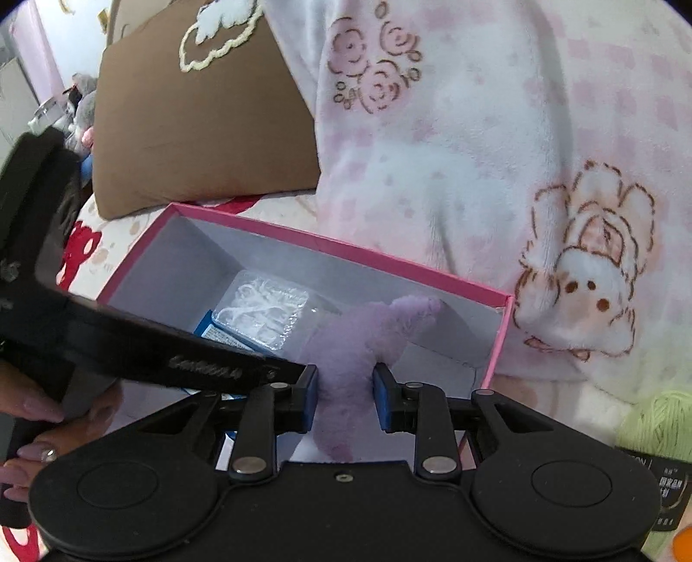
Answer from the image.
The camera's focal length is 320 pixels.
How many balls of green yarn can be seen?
Just one

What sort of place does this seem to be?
It looks like a cozy indoor spot with a patterned cloth, a brown cushion and a soft blanket.

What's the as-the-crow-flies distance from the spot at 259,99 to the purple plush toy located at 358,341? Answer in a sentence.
The vector from the spot at 259,99 to the purple plush toy located at 358,341 has a length of 25.7 cm.

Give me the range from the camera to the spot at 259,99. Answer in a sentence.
Looking through the camera, the spot at 259,99 is about 25.8 cm away.

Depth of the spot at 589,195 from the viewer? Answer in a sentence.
Measured from the camera, the spot at 589,195 is 13.1 cm away.

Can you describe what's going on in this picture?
A black gripper is holding a fuzzy light purple item over an open pink-edged box, with a hand at the left and a pastel blanket with an embroidered bunny behind.

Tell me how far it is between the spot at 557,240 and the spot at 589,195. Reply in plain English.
Straight-line distance, the spot at 557,240 to the spot at 589,195: 3.4 cm.

